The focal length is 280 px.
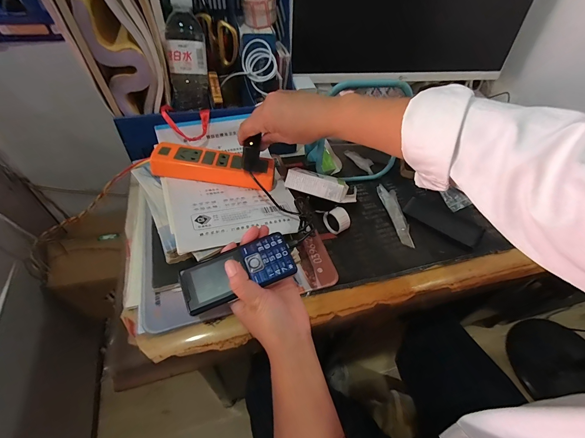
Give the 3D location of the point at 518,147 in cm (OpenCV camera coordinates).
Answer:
(19.5, -6.2, 24.5)

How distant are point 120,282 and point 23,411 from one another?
1.798 ft

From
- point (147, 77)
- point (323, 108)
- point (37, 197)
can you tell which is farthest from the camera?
point (37, 197)

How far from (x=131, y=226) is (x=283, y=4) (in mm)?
482

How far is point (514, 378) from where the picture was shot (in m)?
1.023

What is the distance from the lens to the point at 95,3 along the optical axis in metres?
0.357

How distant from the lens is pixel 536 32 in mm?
741

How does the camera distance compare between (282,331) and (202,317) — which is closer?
(282,331)

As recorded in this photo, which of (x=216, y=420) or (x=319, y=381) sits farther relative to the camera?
(x=216, y=420)

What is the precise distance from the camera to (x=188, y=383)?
97.1 cm

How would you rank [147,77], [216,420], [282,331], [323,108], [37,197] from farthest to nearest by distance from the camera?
[216,420] → [37,197] → [147,77] → [323,108] → [282,331]

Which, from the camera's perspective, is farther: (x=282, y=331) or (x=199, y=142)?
(x=199, y=142)

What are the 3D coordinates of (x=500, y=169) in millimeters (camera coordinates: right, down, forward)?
(187, -44, 255)

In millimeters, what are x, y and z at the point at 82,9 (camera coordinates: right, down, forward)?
(-256, -256, 345)

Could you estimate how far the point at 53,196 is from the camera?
31.98 inches

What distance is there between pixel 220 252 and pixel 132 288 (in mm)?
126

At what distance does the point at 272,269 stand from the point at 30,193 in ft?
2.703

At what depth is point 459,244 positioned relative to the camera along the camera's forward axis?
438 millimetres

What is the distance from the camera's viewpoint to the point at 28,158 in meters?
0.716

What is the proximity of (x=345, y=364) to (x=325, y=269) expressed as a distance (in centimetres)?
72.7

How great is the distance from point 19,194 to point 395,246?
36.17 inches

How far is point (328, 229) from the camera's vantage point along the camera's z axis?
17.64 inches

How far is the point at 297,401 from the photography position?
0.969 ft
